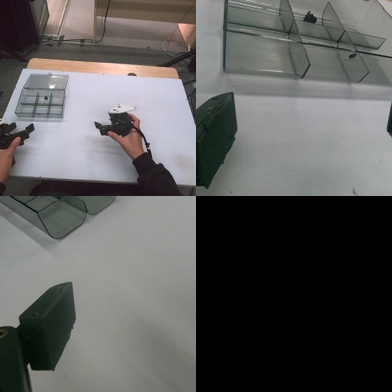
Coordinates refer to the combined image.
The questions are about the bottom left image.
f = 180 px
<question>Tell me if the surface at (191, 286) is nearer to the camera than 8.8 cm.
A: No
B: Yes</question>
<answer>A</answer>
<question>Not the pixel distance, the real one: how far is the surface at (127, 277) from the box at (62, 216)?
A: 11.1 cm
B: 6.5 cm
C: 18.7 cm</question>
<answer>A</answer>
<question>Distance of the surface at (21, 348) from the lens?
A: 6.6 cm
B: 3.4 cm</question>
<answer>A</answer>
<question>What's the distance to the box at (62, 216) from the camera position?
A: 22.0 cm
B: 10.2 cm
C: 47.4 cm
D: 4.7 cm</question>
<answer>A</answer>
<question>What's the range from the camera to the surface at (83, 323)?
A: 60.8 cm
B: 25.7 cm
C: 39.5 cm
D: 16.7 cm</question>
<answer>D</answer>
<question>Q: distance between the surface at (161, 322) and the surface at (191, 286)?
A: 45.9 cm
B: 21.7 cm
C: 4.8 cm
D: 10.3 cm</question>
<answer>C</answer>
<question>So how far is the surface at (60, 310) from the surface at (77, 223)?
A: 4.4 cm
B: 9.1 cm
C: 38.8 cm
D: 18.8 cm</question>
<answer>D</answer>
<question>Which is the more faraway one, the surface at (77, 223) or the surface at (127, 277)?
A: the surface at (77, 223)
B: the surface at (127, 277)</question>
<answer>A</answer>
